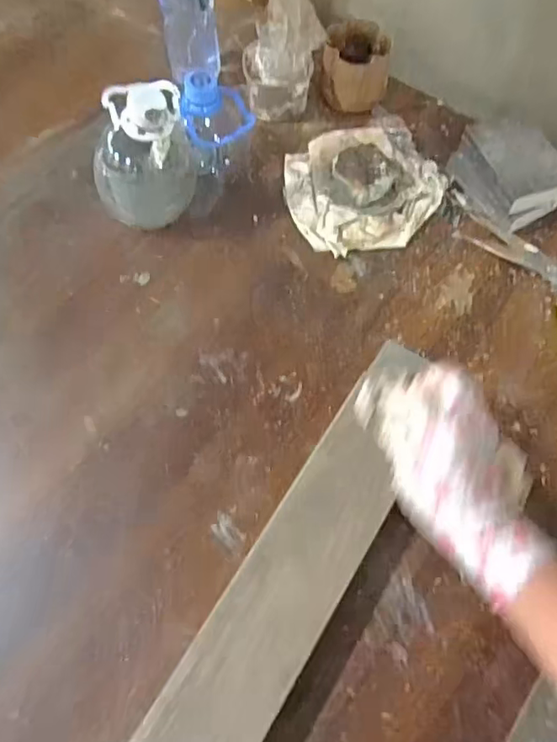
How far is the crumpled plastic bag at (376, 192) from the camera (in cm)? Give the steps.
Edge pixels: (304, 239), (434, 161)
Physical size ~ 15.1 cm
Size in pixels = sqrt((434 - 304)**2 + (239 - 161)**2) = 152 px
Focal length ~ 550 px
Depth = focal length * physical size / size in pixels = 550 * 15.1 / 152 = 54.6 cm
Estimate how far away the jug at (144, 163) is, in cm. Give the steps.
Edge pixels: (144, 82), (144, 230)
Physical size ~ 13.5 cm
Size in pixels = 230 - 82 = 148 px
Depth = focal length * physical size / size in pixels = 550 * 13.5 / 148 = 50.2 cm
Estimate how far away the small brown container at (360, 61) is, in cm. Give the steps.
Edge pixels: (356, 19), (356, 114)
Physical size ~ 10.1 cm
Size in pixels = 114 - 19 = 95 px
Depth = focal length * physical size / size in pixels = 550 * 10.1 / 95 = 58.5 cm
